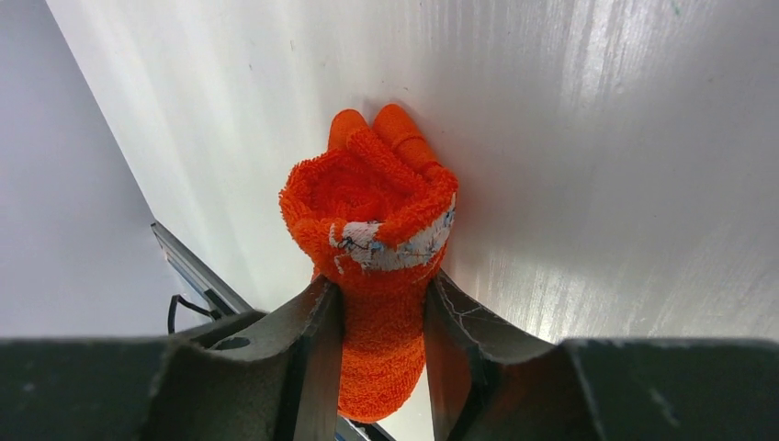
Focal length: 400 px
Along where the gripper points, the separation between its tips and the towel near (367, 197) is 9 millimetres.
